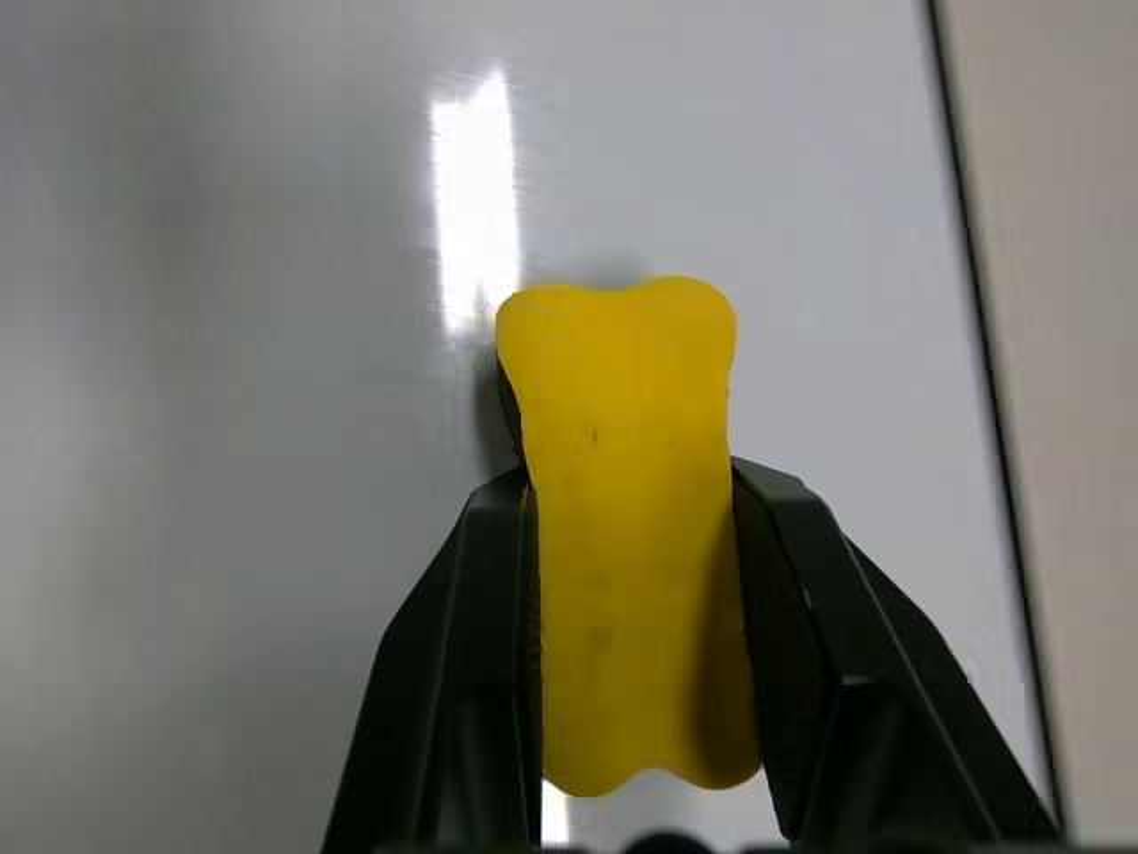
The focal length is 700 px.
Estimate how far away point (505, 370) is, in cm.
9.1
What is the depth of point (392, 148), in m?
0.121
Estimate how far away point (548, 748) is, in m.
0.080
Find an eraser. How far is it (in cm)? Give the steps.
Pixel: (623, 516)
Edge pixels: (613, 288), (641, 771)
Apparent span = √((641 − 613)² + (771 − 288)²) = 484 px
Physical span ≈ 6.0 cm
Distance from the camera = focal length × physical span ÷ apparent span = 700 × 6.0 ÷ 484 = 8.7 cm
